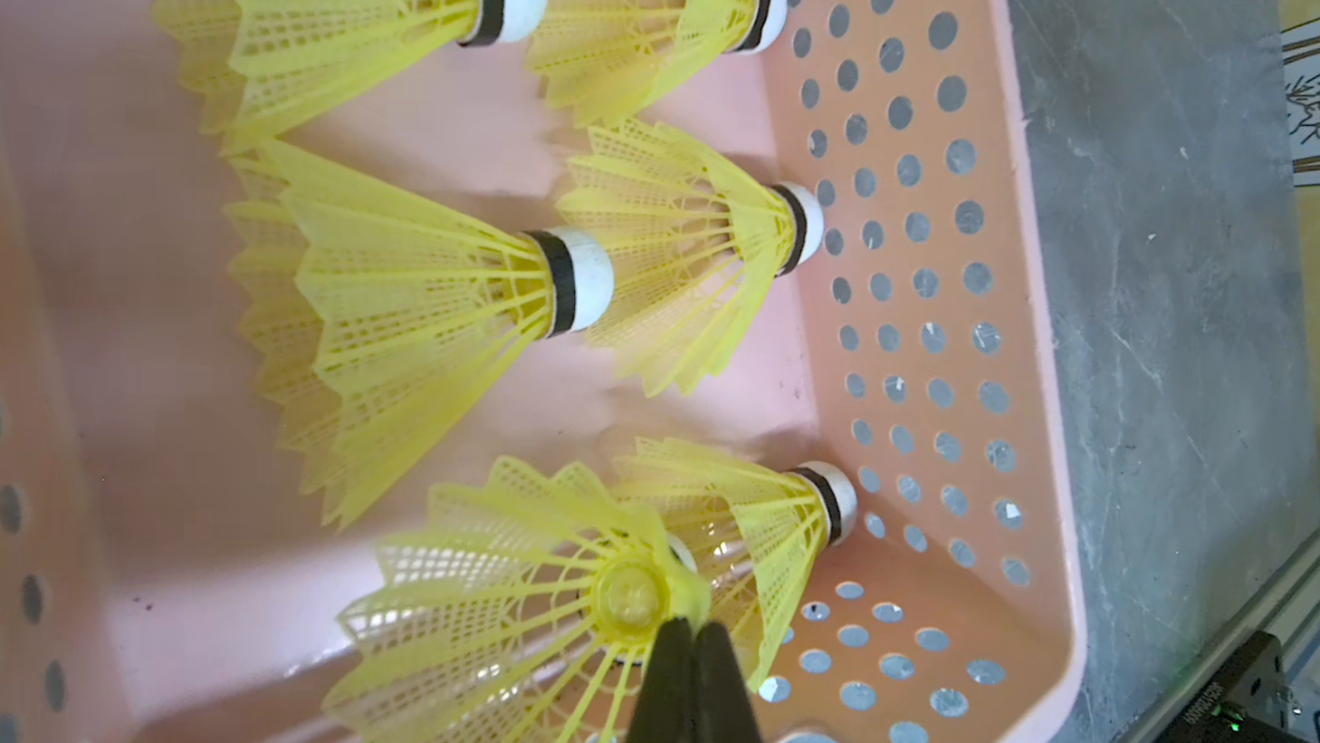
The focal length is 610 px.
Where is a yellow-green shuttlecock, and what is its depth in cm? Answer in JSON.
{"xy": [703, 232], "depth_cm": 16.8}
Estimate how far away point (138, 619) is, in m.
0.126
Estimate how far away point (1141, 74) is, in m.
0.345
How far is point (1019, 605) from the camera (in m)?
0.163
